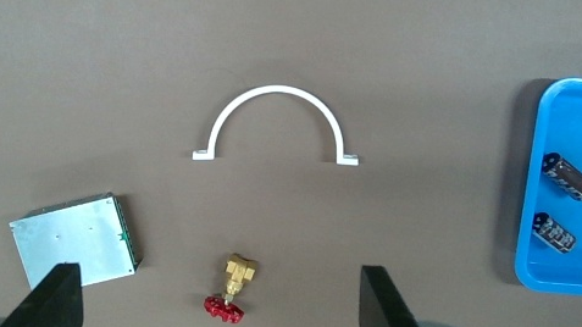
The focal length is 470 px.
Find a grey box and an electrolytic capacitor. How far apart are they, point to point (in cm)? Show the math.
Grey box: at (84, 232), depth ≈ 56.1 cm
Electrolytic capacitor: at (561, 173), depth ≈ 55.7 cm
Gap across the image ≈ 57.2 cm
Depth gap = 56.1 - 55.7 = 0.4 cm
Total distance = sqrt(gap across the image^2 + depth gap^2) = sqrt(57.2^2 + 0.4^2) = 57.2 cm
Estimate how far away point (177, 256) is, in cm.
60.0
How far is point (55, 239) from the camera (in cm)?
56.2
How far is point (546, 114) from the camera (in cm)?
54.9
